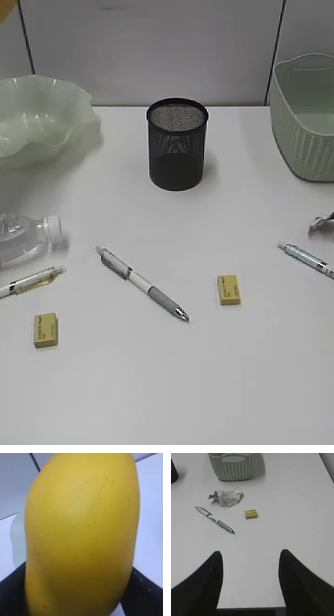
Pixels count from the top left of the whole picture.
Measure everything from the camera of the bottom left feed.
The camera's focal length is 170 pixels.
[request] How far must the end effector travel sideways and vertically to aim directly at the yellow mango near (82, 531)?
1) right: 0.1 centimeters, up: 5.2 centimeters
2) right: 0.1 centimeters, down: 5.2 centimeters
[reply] 1
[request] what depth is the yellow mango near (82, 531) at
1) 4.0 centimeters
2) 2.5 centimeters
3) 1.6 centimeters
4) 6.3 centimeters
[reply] 4
